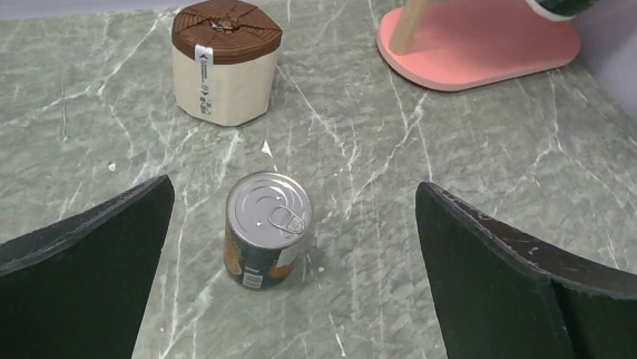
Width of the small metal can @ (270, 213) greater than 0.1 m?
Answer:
No.
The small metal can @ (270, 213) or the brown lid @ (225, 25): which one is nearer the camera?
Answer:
small metal can
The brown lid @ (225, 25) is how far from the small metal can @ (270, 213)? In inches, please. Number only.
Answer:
9.2
